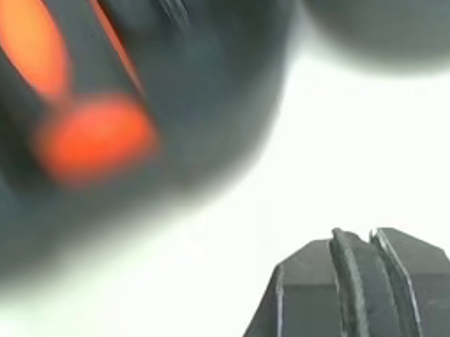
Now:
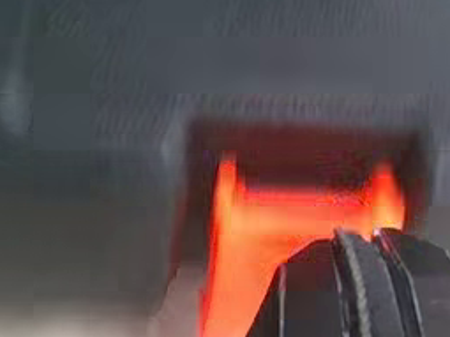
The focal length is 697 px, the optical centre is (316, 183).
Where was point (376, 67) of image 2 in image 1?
out of view
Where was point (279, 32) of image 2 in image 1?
out of view
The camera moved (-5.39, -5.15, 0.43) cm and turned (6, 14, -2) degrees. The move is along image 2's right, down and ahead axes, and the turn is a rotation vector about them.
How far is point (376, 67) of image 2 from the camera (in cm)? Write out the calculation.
In image 1: out of view, so can't triangulate
Depth ≈ 10.7 cm
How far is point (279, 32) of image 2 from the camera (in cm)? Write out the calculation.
In image 1: out of view, so can't triangulate
Depth ≈ 10.6 cm
